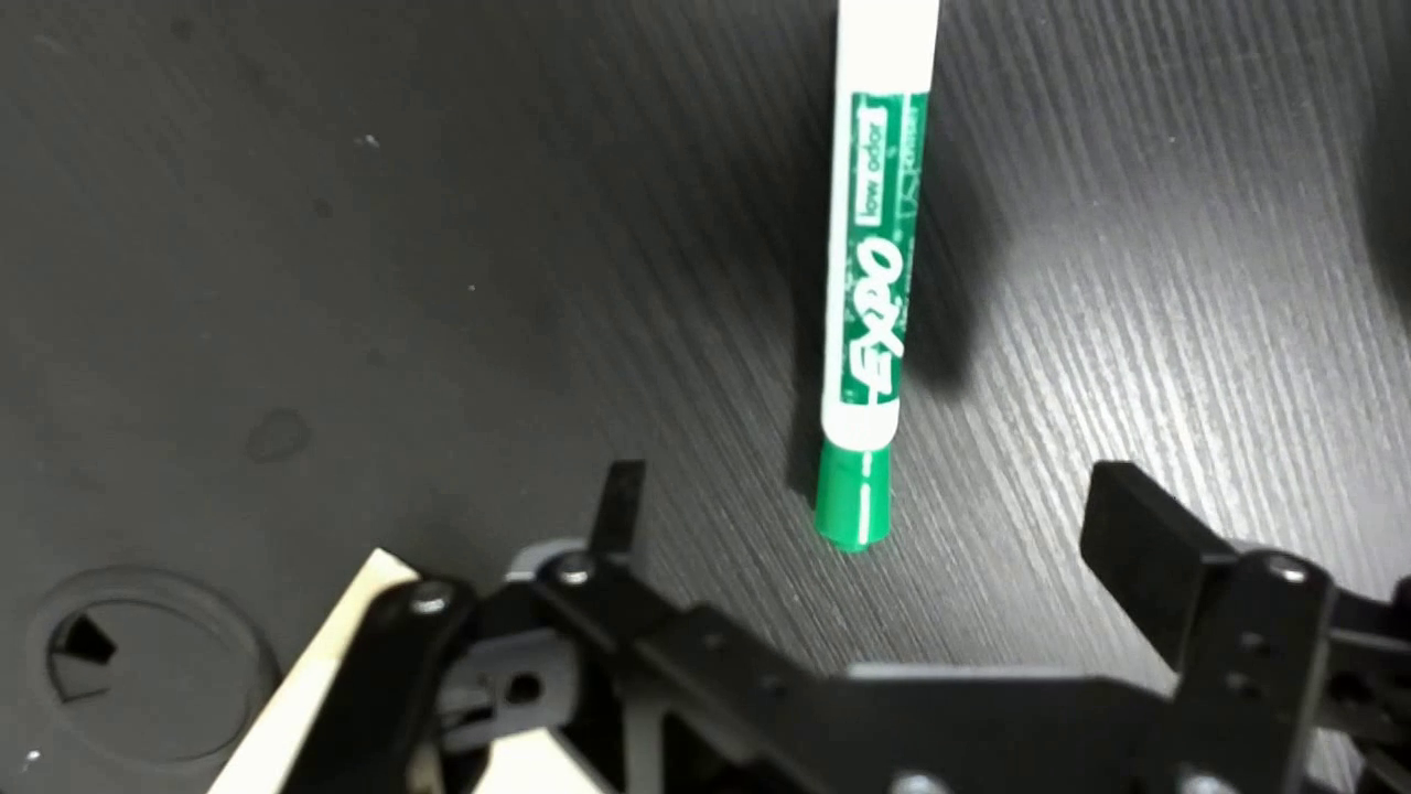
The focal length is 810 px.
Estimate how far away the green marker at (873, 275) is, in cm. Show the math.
True size ≈ 1.7 cm
Edge pixels: (827, 273), (910, 277)
Apparent size = sqrt((910 - 827)^2 + (277 - 273)^2) = 83 px
Distance = focal length * true size / apparent size = 810 * 1.7 / 83 = 16.6 cm
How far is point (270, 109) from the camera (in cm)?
16.7
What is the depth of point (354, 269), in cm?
17.9
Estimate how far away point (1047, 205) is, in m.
0.171
